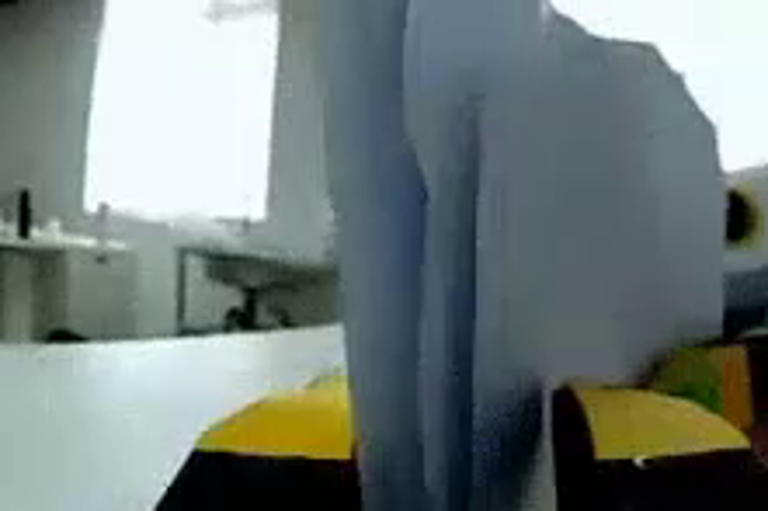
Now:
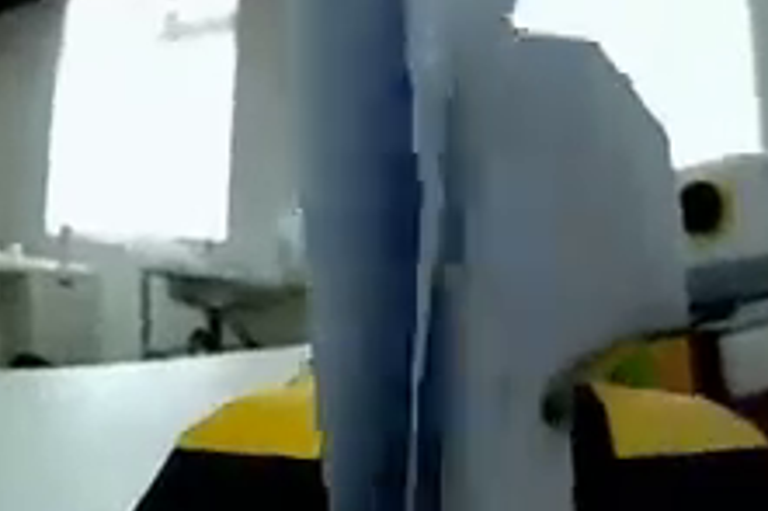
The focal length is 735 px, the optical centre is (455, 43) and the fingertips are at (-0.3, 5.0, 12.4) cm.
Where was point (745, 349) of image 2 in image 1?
out of view
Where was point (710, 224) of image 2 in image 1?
[740, 232]
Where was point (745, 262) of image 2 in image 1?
out of view
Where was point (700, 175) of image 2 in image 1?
[734, 183]
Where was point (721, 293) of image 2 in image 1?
[756, 300]
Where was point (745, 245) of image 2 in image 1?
out of view
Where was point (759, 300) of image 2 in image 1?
out of view
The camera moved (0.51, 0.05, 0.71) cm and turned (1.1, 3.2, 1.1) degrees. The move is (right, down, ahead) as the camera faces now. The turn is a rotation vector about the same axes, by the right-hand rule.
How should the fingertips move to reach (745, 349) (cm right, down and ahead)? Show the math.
Match in image 1: out of view, so can't triangulate
Estimated depth ≈ 21.5 cm
Right of the camera ≈ 9.6 cm
Down from the camera ≈ 10.1 cm
From the fingertips = (right, down, depth) - fingertips = (9.6, 10.1, 21.5) - (-0.3, 5.0, 12.4) = (9.9, 5.1, 9.1) cm
Between the fingers? no
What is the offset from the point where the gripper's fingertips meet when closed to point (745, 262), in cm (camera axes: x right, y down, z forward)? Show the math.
Match in image 1: out of view, so can't triangulate
Estimated depth ≈ 28.1 cm
Right of the camera ≈ 12.1 cm
Down from the camera ≈ 9.2 cm
From the fingertips = (right, down, depth) - fingertips = (12.1, 9.2, 28.1) - (-0.3, 5.0, 12.4) = (12.4, 4.2, 15.7) cm
Between the fingers? no
